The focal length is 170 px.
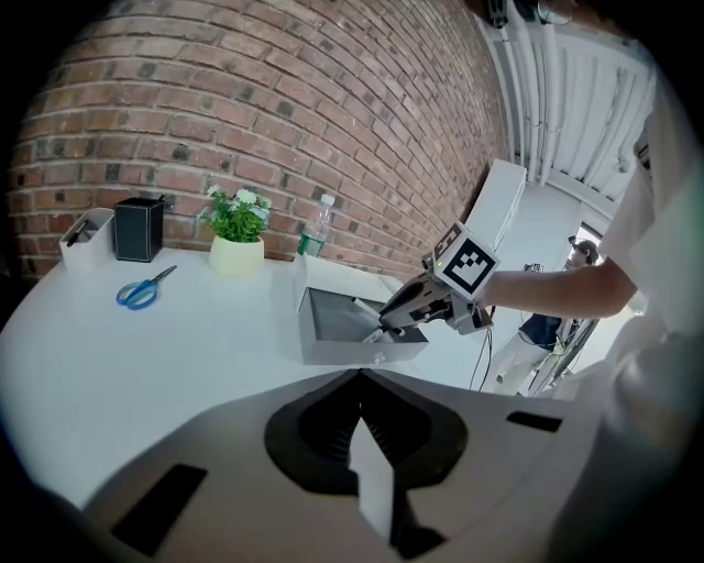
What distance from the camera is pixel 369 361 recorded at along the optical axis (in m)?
0.27

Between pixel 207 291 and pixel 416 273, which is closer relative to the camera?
pixel 207 291

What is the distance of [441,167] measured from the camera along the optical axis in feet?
2.33

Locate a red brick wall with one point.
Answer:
[275, 99]

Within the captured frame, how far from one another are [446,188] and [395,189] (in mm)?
447

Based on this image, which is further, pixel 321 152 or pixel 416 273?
pixel 416 273

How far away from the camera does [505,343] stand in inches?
38.43

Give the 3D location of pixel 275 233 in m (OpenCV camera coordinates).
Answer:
(-0.239, -0.151, 0.455)

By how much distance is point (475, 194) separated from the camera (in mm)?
1109

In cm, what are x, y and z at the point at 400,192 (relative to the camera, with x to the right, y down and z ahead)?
(19.6, -39.8, 65.7)

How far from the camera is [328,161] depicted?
42.1cm

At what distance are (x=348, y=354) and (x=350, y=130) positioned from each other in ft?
1.94

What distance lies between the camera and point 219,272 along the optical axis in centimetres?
29.7

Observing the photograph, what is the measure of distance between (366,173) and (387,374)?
61.2 centimetres

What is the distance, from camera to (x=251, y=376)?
170 millimetres

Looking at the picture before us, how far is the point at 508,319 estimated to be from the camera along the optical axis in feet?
3.51

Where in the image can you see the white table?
(110,363)

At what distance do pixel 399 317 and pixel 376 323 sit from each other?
0.14m

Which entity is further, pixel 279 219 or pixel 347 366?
pixel 279 219
